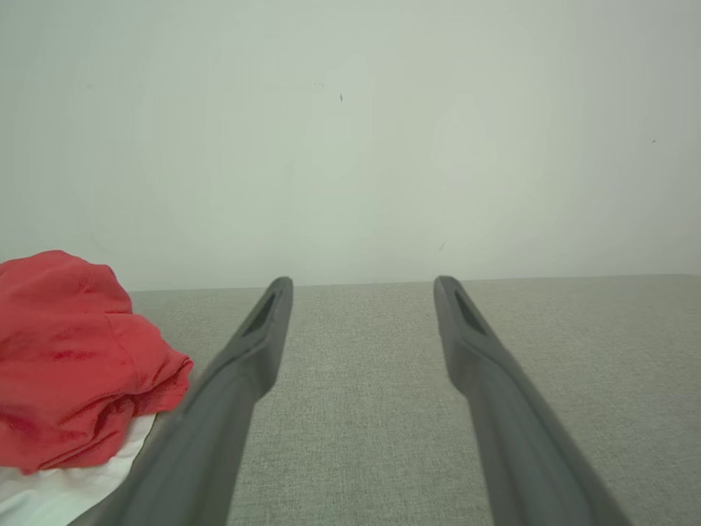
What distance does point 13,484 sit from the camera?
0.199 metres

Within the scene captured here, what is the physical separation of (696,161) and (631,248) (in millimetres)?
192

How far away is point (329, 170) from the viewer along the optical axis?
1.918ft

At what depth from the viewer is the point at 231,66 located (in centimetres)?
52.5

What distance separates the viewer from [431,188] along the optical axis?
2.001 ft

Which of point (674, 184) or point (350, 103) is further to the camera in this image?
point (674, 184)

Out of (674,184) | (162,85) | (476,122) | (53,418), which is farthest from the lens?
(674,184)

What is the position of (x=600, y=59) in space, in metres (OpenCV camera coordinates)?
(0.407, -0.331, 0.562)

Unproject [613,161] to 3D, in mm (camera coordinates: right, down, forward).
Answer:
(473, -183, 619)

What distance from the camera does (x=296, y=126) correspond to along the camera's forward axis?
558mm

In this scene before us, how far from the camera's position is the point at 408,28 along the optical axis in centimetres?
52.8

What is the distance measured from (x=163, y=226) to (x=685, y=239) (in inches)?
39.20

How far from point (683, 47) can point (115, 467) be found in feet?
3.059

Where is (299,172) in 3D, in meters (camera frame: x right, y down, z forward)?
(-0.080, -0.146, 0.582)

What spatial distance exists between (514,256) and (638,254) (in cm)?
27.1

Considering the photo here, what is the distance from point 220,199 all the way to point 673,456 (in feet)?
2.016

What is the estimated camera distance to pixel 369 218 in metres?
0.619

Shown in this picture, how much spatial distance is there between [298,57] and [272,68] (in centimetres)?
4.2

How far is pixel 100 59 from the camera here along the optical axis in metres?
0.508

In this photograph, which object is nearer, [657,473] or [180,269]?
[657,473]

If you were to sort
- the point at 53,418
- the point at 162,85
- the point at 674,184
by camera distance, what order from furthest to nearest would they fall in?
1. the point at 674,184
2. the point at 162,85
3. the point at 53,418

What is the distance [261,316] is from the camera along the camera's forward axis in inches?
3.61

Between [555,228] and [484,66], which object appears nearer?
[484,66]
